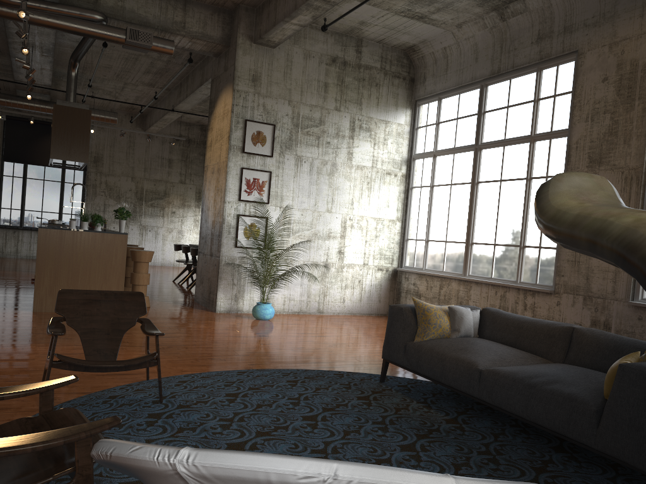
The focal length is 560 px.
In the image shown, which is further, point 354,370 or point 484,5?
point 484,5

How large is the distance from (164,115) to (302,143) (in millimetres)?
7824

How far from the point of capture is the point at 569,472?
3.70 metres

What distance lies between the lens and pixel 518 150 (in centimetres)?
873

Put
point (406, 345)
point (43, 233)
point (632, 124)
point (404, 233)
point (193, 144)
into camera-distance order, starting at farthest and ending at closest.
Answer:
point (193, 144), point (404, 233), point (43, 233), point (632, 124), point (406, 345)

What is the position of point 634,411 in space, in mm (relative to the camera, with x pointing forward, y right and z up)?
(3188, 1779, -866)

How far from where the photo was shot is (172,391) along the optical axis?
478 centimetres

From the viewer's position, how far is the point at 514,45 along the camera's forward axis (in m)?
8.84

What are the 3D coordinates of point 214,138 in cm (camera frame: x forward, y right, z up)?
(1040, -202, 225)

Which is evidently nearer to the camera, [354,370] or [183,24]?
[354,370]

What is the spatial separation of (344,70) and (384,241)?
3348 mm

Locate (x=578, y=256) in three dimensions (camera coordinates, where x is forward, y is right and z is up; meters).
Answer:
(7.57, 3.45, 0.04)

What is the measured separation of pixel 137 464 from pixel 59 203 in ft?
64.0

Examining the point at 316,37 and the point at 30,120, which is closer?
the point at 316,37

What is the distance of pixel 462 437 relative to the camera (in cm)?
423

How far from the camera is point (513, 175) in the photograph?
28.8 feet

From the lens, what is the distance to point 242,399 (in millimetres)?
4713

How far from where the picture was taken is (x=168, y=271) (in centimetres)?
1798

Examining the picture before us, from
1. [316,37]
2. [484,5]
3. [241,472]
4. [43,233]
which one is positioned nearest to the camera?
[241,472]

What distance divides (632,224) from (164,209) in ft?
67.5

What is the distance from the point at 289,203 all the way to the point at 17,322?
15.7ft

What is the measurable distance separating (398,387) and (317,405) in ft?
3.83

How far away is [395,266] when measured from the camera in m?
11.3
